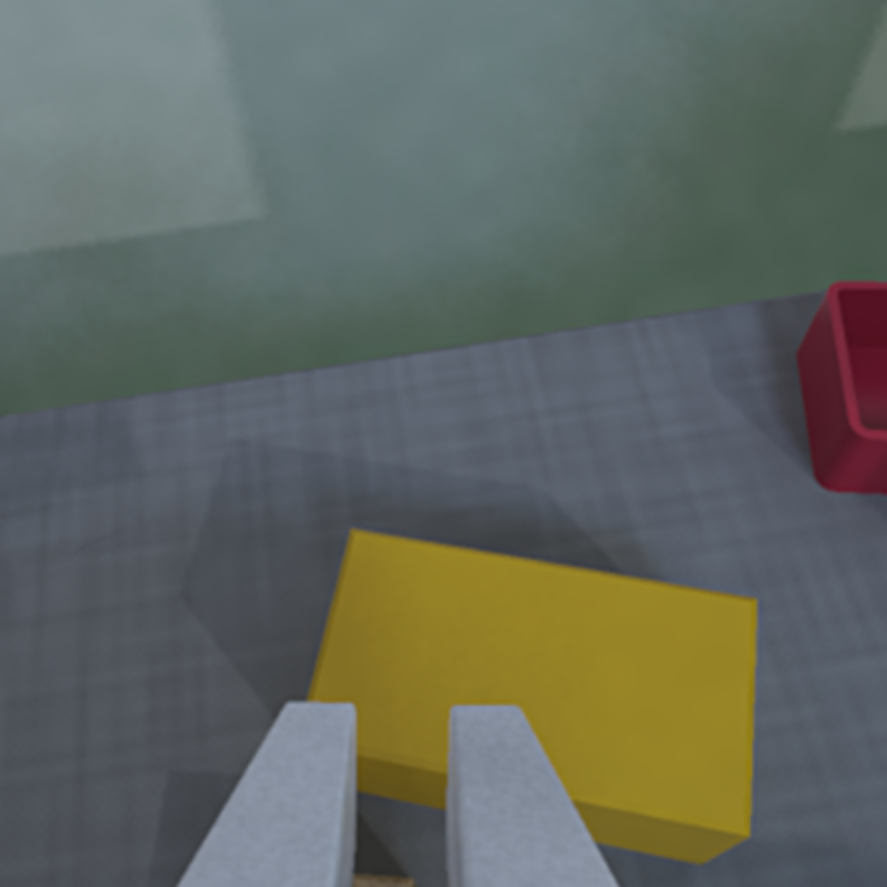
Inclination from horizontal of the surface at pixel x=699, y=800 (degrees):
0 degrees
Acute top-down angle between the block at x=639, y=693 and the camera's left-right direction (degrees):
11 degrees
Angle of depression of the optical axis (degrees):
61 degrees
